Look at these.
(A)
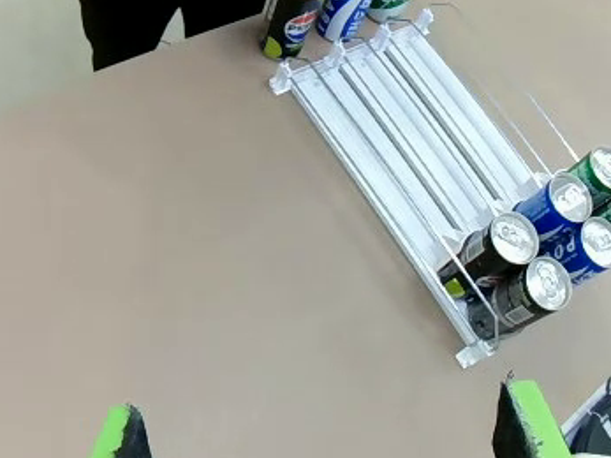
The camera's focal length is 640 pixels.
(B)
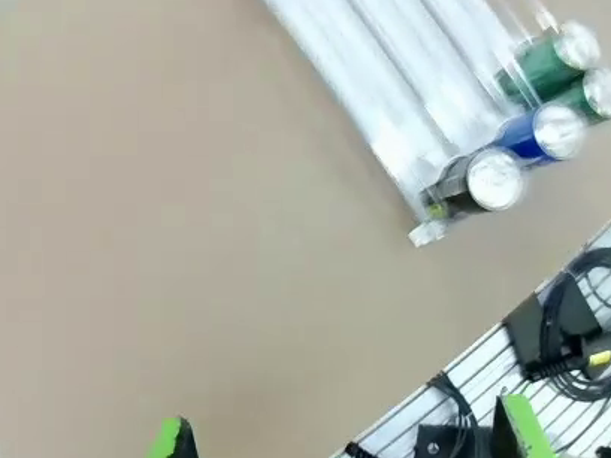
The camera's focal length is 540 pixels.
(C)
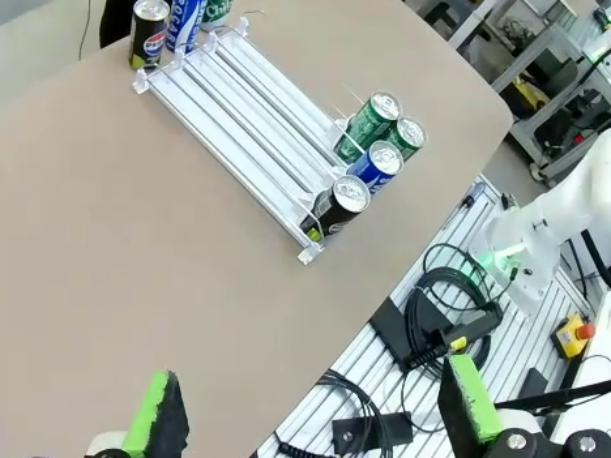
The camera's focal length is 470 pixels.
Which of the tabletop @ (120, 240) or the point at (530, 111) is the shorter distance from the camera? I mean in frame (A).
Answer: The tabletop @ (120, 240).
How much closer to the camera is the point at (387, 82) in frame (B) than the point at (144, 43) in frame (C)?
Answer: 9.2 cm.
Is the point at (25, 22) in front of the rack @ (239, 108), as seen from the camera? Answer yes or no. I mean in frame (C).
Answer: No.
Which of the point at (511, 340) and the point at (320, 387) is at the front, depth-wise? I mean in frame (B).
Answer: The point at (320, 387).
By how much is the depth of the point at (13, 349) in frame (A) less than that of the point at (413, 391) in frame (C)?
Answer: 29.5 cm.
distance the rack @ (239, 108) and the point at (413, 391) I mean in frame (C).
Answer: Approximately 58.1 cm.
